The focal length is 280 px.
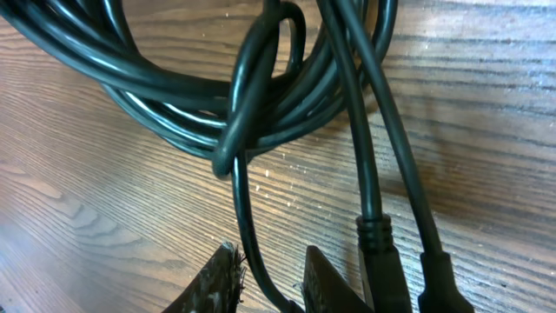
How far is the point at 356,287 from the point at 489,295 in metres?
0.051

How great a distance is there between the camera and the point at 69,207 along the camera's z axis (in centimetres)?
28.3

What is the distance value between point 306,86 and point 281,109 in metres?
0.010

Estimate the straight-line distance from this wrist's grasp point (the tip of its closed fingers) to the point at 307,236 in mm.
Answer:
50

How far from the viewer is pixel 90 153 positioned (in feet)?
0.808

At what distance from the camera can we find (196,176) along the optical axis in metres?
0.179

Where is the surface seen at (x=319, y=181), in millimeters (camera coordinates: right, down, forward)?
(21, 12, 135)

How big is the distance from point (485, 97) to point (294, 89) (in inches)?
2.71

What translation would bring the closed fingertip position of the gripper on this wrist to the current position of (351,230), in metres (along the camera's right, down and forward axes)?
(0.035, 0.000, 0.035)

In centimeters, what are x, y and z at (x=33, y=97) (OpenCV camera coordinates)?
(-25.7, -6.1, 29.6)

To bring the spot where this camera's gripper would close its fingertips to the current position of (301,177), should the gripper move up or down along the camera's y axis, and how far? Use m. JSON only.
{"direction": "up", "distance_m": 0.024}

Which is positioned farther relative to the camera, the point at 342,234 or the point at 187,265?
the point at 187,265

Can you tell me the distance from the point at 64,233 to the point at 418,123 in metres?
0.351

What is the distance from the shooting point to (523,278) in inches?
3.89

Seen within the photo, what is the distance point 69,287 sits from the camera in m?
0.308

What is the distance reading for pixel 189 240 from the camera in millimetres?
191

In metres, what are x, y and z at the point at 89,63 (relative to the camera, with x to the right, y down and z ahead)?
(-0.046, -0.022, 0.069)

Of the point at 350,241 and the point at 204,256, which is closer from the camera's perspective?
the point at 350,241

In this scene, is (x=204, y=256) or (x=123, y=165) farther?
(x=123, y=165)

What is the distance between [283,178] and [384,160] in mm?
51

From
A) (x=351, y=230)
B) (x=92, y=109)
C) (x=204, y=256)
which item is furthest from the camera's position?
(x=92, y=109)

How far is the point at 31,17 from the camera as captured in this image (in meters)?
0.065

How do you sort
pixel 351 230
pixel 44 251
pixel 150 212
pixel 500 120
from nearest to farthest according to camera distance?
1. pixel 500 120
2. pixel 351 230
3. pixel 150 212
4. pixel 44 251

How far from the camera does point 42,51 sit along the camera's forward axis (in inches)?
10.69

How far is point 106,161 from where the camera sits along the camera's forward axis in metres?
0.234

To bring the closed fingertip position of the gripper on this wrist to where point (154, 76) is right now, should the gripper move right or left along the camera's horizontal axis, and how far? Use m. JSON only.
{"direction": "left", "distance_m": 0.031}

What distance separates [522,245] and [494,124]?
43mm
